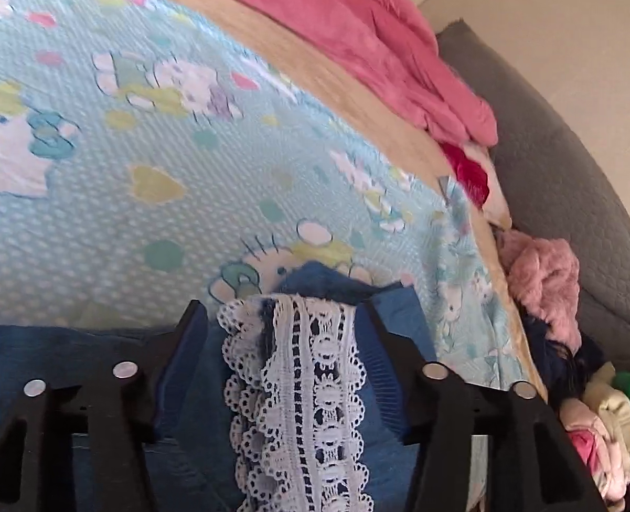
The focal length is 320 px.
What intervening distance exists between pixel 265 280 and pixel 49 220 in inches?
5.21

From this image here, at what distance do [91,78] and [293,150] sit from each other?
197 millimetres

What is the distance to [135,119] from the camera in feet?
0.595

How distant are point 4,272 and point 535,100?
1850mm

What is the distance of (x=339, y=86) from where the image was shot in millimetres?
550

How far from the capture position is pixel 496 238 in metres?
0.975

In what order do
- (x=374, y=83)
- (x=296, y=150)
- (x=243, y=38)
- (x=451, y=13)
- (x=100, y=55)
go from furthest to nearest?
(x=451, y=13), (x=374, y=83), (x=243, y=38), (x=296, y=150), (x=100, y=55)

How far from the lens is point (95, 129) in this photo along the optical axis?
0.155m

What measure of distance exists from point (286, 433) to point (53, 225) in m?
0.145

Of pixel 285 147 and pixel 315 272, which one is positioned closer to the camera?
pixel 315 272

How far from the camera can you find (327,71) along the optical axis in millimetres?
559

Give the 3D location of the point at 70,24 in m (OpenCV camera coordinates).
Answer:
(-0.205, -0.197, 0.161)

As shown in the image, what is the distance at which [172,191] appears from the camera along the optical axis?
18.1cm

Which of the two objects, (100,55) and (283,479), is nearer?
(283,479)

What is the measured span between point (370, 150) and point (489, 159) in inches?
38.38

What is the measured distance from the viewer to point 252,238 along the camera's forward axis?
0.691ft

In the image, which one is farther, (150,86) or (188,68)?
(188,68)

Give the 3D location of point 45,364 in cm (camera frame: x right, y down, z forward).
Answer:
(-9.1, 4.1, 7.8)

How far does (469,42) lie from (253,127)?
2.017 metres

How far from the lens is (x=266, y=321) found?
147mm

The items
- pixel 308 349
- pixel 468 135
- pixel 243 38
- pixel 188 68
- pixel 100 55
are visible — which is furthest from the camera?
pixel 468 135

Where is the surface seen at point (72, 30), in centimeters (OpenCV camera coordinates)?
(-19.9, -18.7, 16.1)

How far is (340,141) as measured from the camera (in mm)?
398
